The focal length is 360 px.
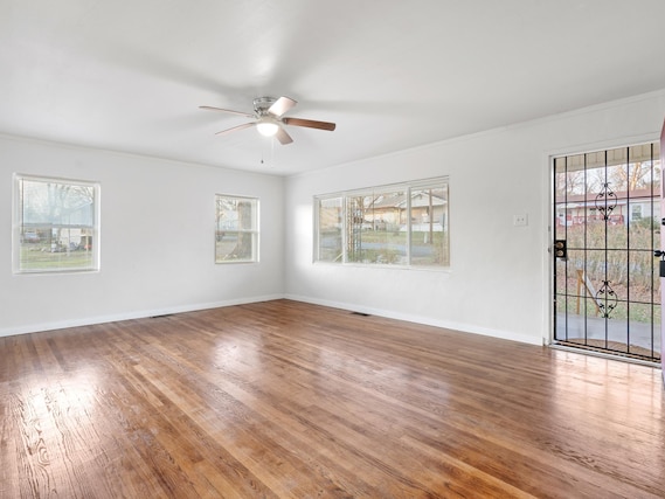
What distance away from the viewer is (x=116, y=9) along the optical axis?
6.70ft

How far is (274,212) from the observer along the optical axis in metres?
7.17

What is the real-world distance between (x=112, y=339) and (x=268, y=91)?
3.39 m

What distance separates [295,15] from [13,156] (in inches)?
173

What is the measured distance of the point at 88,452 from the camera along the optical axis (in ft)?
6.38

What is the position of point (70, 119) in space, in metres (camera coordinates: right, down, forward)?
(-2.79, -1.38, 3.79)

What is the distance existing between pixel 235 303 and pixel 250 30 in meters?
5.04

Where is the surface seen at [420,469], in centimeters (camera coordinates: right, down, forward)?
(44, 111, 182)

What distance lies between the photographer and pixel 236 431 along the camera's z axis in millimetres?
2173

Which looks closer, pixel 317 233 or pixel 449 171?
pixel 449 171

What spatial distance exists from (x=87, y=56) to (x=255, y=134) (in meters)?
2.02

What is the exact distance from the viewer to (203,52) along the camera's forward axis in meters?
2.50

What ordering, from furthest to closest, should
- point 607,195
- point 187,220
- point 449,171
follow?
point 187,220, point 449,171, point 607,195

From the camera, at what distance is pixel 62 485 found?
1.68 m

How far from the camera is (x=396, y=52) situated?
8.28 feet

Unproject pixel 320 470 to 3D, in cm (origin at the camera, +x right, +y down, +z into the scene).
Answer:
(-6, 112, 181)

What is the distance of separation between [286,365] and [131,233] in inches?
138

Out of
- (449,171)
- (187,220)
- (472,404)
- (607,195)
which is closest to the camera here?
(472,404)

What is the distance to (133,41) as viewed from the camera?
7.72 feet

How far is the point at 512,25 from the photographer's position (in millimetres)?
2244

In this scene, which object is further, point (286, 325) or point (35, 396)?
point (286, 325)

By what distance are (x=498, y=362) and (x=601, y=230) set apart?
241 centimetres

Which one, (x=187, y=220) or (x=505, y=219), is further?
(x=187, y=220)
